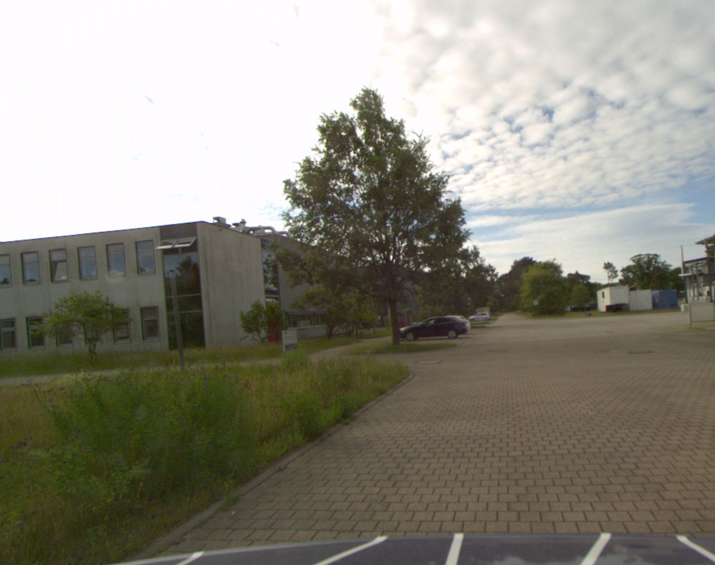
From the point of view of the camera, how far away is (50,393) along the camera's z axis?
14.2 meters

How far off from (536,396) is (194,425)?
18.4 feet

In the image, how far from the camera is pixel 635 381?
770 centimetres

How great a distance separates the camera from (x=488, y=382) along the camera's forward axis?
965 centimetres

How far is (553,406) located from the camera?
6.54 meters

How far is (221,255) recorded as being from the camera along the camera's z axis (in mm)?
29832

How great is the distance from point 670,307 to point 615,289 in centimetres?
714

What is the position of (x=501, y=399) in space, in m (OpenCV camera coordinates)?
(2.69, 2.15, 7.51)

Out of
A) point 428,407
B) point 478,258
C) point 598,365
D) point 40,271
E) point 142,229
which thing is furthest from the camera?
point 478,258

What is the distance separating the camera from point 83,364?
84.6ft

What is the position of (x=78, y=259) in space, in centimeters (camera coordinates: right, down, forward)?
(-1600, -116, 3134)

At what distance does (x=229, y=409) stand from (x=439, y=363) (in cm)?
1066

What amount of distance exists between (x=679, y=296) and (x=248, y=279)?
2160 inches

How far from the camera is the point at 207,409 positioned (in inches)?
182

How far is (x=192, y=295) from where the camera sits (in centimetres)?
3154

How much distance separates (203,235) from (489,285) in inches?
1117

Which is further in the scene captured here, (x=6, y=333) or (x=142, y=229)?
(x=6, y=333)

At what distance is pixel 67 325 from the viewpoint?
83.4ft

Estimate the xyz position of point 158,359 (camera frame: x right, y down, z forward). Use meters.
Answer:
(-9.16, 3.88, 23.95)

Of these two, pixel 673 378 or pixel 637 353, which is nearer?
pixel 673 378

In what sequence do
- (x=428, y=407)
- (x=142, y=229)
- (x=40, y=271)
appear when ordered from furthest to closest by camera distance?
(x=40, y=271), (x=142, y=229), (x=428, y=407)

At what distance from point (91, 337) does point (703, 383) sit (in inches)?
1075

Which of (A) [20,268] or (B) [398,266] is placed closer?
(B) [398,266]
